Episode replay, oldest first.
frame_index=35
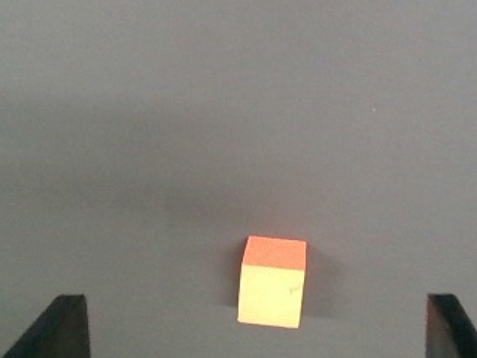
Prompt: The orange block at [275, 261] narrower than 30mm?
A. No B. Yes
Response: A

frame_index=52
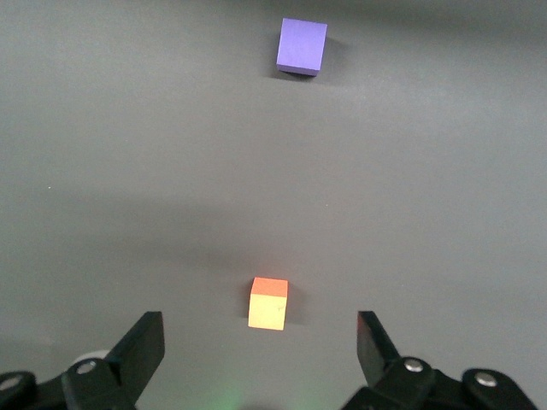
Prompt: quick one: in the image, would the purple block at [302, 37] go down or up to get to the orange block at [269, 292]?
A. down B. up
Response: A

